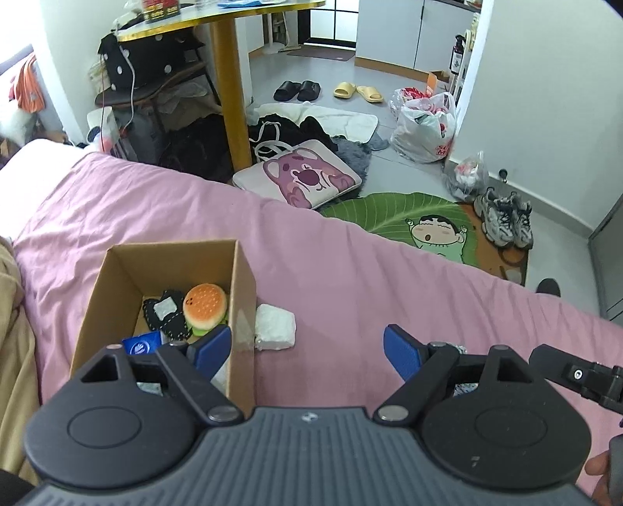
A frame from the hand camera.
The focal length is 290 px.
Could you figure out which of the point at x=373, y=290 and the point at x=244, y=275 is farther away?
the point at x=373, y=290
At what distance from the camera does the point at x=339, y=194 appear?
approx. 97.4 cm
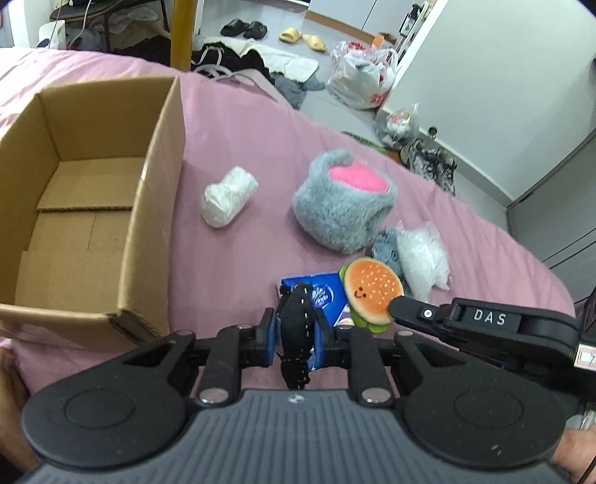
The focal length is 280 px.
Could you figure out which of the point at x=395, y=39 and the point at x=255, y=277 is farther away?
the point at x=395, y=39
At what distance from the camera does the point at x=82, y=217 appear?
approx. 18.9 cm
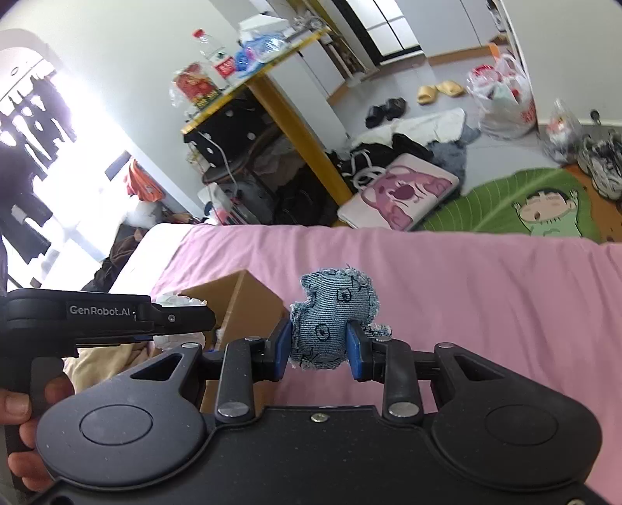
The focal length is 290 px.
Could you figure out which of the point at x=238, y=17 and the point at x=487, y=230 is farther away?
the point at x=238, y=17
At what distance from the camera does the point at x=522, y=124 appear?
approx. 82.5 cm
